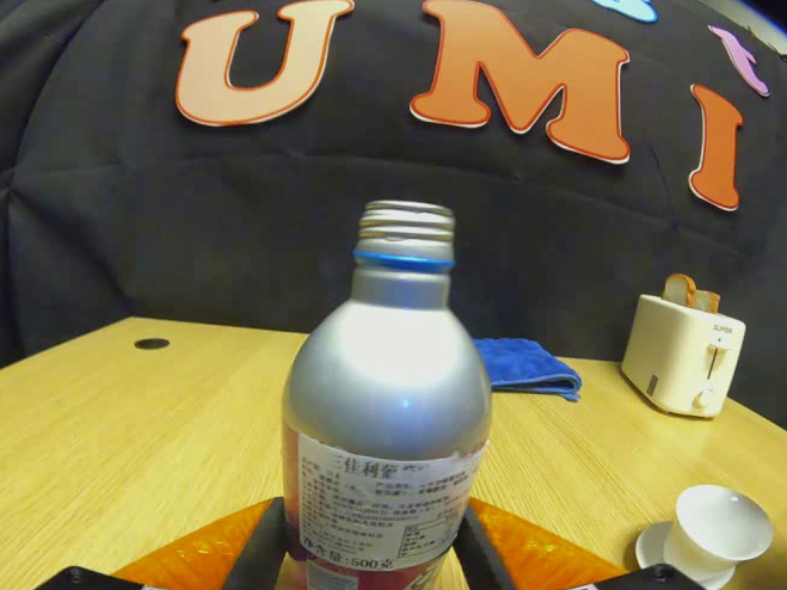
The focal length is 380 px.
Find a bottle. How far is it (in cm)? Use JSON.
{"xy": [386, 422], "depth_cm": 8.8}
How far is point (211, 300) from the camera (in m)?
0.606
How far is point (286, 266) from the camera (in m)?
0.580
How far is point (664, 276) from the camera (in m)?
0.544
